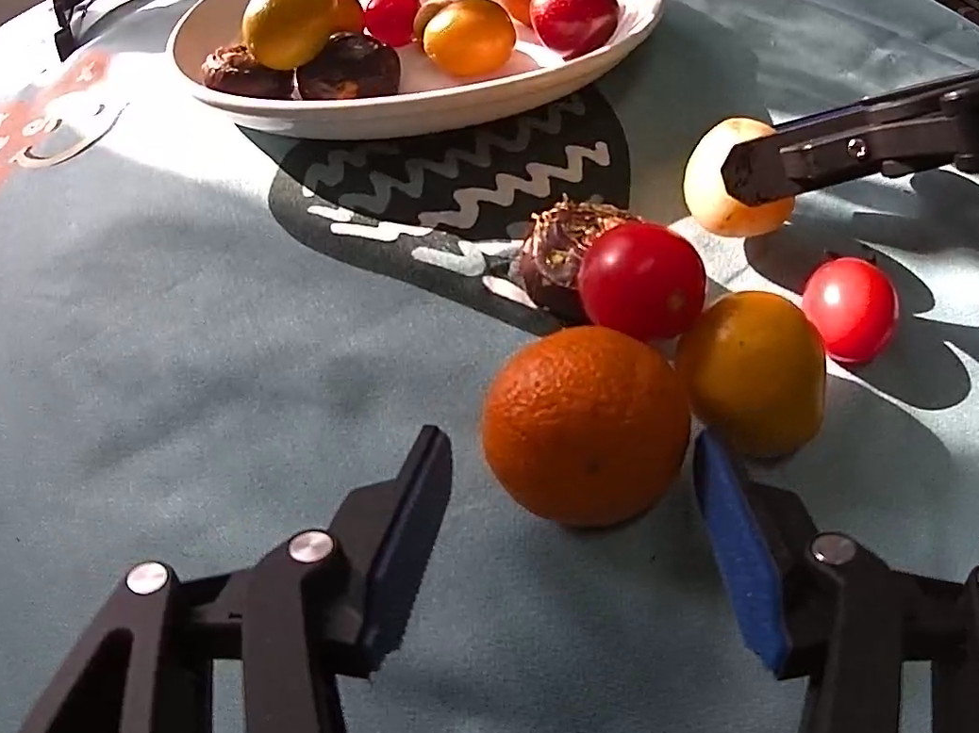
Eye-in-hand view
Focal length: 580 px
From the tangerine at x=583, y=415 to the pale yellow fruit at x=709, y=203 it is 9 centimeters.
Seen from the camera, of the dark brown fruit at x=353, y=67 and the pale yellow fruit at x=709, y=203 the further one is the dark brown fruit.
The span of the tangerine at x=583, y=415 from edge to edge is 4 centimeters.
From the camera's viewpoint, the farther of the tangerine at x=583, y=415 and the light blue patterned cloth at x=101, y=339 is the light blue patterned cloth.
